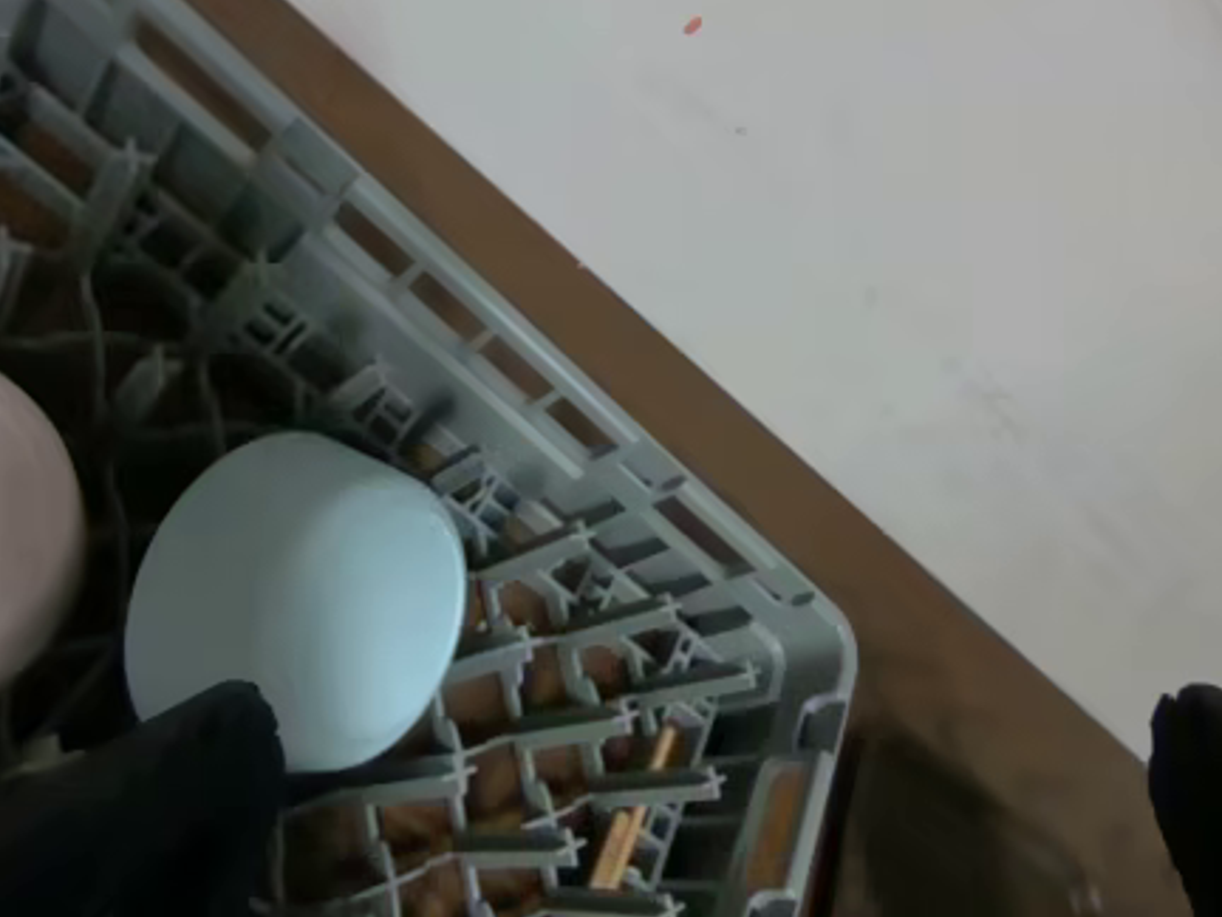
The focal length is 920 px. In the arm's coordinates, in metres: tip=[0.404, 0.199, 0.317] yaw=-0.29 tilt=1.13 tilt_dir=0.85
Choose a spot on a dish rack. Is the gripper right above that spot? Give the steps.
Dish rack: at (83, 208)
Where the gripper would land: (64, 852)
Offset right in the image ≈ -0.065 m (measured in the arm's xy plane; from this camera angle, the point appears right of the landing spot)
Offset up in the image ≈ 0.215 m
Image right, in the arm's axes = (cos(yaw), sin(yaw)) = (cos(-0.29), sin(-0.29)) = (0.958, -0.286)
Image up, in the arm's axes = (-sin(yaw), cos(yaw)) = (0.286, 0.958)
Move = offset right · image right + offset up · image up = -0.065 · (0.958, -0.286) + 0.215 · (0.286, 0.958) = (-0.001, 0.225) m
Target = tip + move = (0.404, 0.199) + (-0.001, 0.225) = (0.403, 0.424) m
Distance to move = √((-0.001)² + 0.225²) = 0.225 m
Lined up (within 0.02 m)? 0.225 ≥ 0.02, so no
